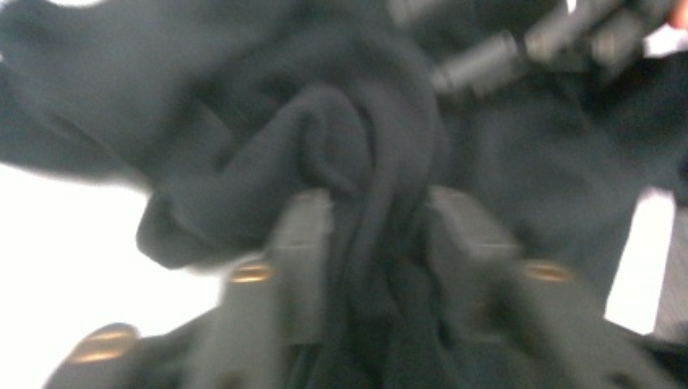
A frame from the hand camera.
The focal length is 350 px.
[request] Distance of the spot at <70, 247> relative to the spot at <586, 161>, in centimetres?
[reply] 21.8 cm
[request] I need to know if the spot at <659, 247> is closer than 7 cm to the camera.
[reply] no
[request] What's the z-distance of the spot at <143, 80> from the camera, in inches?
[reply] 4.7 in
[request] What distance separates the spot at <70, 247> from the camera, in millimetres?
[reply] 117 mm
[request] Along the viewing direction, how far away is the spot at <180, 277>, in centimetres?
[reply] 10.1 cm
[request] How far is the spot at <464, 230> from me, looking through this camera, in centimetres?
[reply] 8.1 cm
